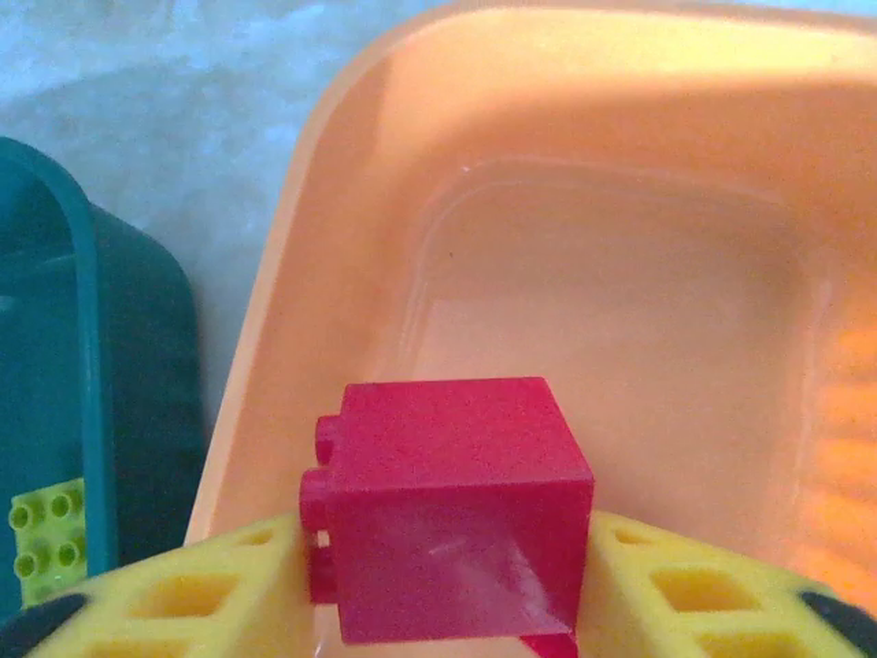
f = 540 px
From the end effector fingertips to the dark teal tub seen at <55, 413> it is 193 mm.
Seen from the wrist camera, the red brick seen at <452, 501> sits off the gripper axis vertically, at 19 mm up.
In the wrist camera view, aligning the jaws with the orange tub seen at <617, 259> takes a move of 57 mm to the right and 19 mm up.
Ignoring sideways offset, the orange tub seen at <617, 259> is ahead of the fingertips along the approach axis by 97 mm.
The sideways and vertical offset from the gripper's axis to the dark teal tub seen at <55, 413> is 152 mm to the left and 48 mm down.
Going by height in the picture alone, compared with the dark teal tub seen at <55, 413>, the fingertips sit lower.
